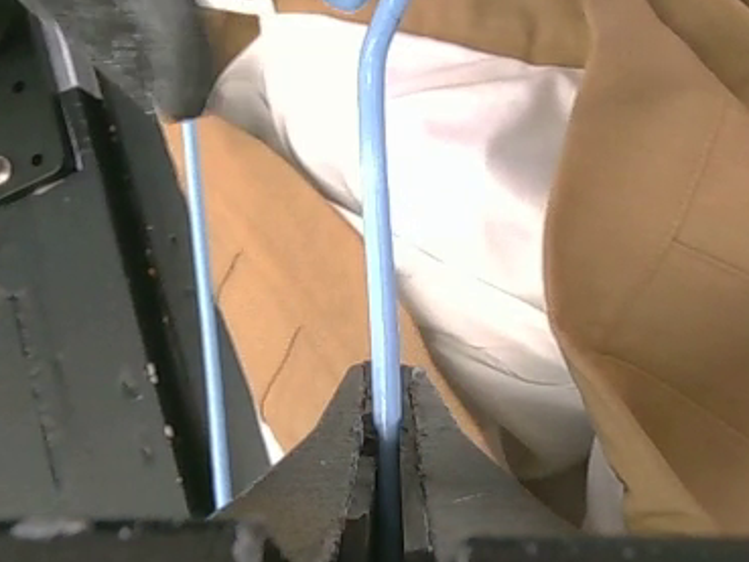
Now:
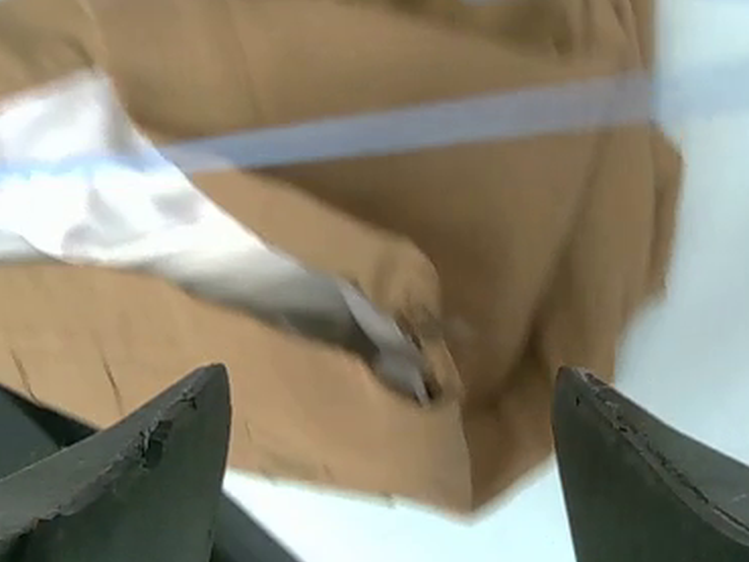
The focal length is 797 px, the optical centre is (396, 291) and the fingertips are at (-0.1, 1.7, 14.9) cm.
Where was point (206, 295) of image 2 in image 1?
[435, 350]
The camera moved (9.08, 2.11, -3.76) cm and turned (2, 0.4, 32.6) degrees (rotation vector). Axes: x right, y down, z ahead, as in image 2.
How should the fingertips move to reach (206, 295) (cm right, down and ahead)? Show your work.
Match in image 1: (435, 350)
Lens distortion: small
With the camera's turn undone = (435, 350) rotated by (-2, -0.4, -32.6) degrees = (463, 348)
Disparity in x = 463 - 206 = 257 px
Pixels from centre = 463 - 396 = 67 px
Depth = (focal length * move right - pixels from centre * move ahead) / disparity = (797 * 9.08 - 67 * (-3.76)) / 257 = (7236.76 - (-251.92)) / 257 = 7488.68 / 257 = 29.1 cm
Right of the camera = (x - centre x) * depth / focal length = (206 - 396) * 29.1 / 797 = -6.9 cm
Down from the camera = (y - centre y) * depth / focal length = (295 - 291) * 29.1 / 797 = 0.1 cm
From the fingertips = (right, down, depth) - fingertips = (-6.9, 0.1, 29.1) - (-0.1, 1.7, 14.9) = (-6.8, -1.6, 14.2) cm
Between the fingers? no
